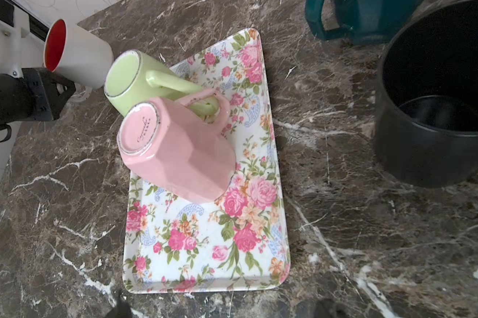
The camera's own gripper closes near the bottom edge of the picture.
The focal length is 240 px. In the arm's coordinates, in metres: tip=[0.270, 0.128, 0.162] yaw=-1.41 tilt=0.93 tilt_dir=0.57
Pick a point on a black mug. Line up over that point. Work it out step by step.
Black mug: pixel (466, 109)
Spot straight below the gripper: (305, 291)
Gap right in the picture ≈ 0.140 m
Gap up in the picture ≈ 0.129 m
Picture right, in the arm's axes = (cos(yaw), sin(yaw)) = (cos(-1.41), sin(-1.41)) = (0.160, -0.987)
Picture up, in the arm's axes = (-sin(yaw), cos(yaw)) = (0.987, 0.160)
Move = gap right × picture right + gap up × picture up = 0.140 × (0.160, -0.987) + 0.129 × (0.987, 0.160) = (0.150, -0.118) m
Target = tip + move = (0.270, 0.128) + (0.150, -0.118) = (0.420, 0.010) m
Length of the move = √(0.150² + (-0.118)²) = 0.191 m
Already lined up (within 0.02 m)? 0.191 ≥ 0.02, so no
